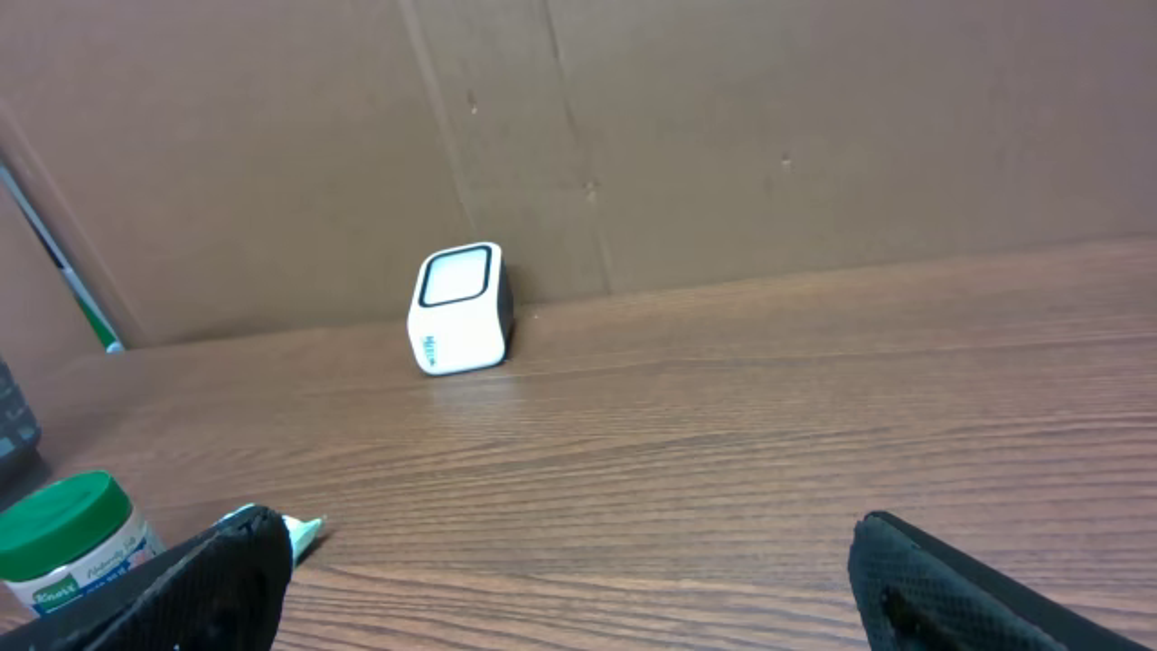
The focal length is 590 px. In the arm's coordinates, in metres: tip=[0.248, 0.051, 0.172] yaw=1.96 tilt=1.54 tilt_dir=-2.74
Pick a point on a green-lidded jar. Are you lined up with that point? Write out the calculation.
Green-lidded jar: at (78, 536)
Spot straight below the gripper: below the picture
Gap right in the picture ~ -0.315 m
Gap up in the picture ~ 0.169 m
Picture right, in the arm's axes = (cos(yaw), sin(yaw)) = (cos(1.96), sin(1.96)) = (-0.379, 0.925)
Picture up, in the arm's axes = (-sin(yaw), cos(yaw)) = (-0.925, -0.379)
Move = gap right * picture right + gap up * picture up = -0.315 * (-0.379, 0.925) + 0.169 * (-0.925, -0.379) = (-0.037, -0.355) m
New position = tip + move = (0.248, 0.051) + (-0.037, -0.355) = (0.211, -0.304) m
Distance to move = sqrt((-0.037)**2 + (-0.355)**2) = 0.357 m
Lined up (within 0.02 m)? 0.357 >= 0.02, so no
